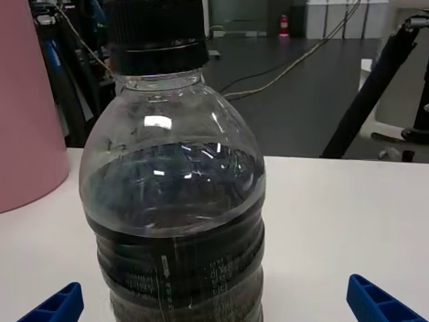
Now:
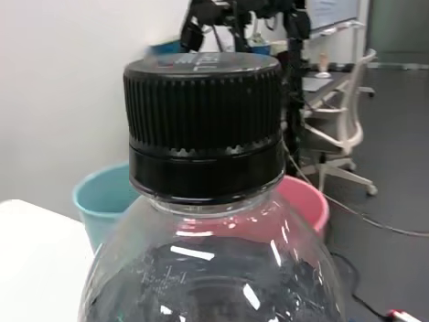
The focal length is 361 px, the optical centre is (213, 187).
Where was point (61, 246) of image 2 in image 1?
out of view
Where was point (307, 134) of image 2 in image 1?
hidden
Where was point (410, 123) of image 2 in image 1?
[251, 78]
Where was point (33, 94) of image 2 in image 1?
out of view
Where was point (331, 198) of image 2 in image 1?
hidden
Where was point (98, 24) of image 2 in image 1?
out of view
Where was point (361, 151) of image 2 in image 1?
hidden
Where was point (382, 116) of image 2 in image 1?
[228, 74]
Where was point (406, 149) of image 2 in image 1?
[249, 98]
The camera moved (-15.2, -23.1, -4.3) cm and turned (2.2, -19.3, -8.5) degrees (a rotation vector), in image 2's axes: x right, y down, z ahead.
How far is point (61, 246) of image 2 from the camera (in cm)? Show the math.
Match in image 1: out of view, so can't triangulate
Depth ≈ 75.0 cm
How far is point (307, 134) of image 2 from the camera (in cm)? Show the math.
Match in image 1: hidden, so can't triangulate
Depth ≈ 231.8 cm
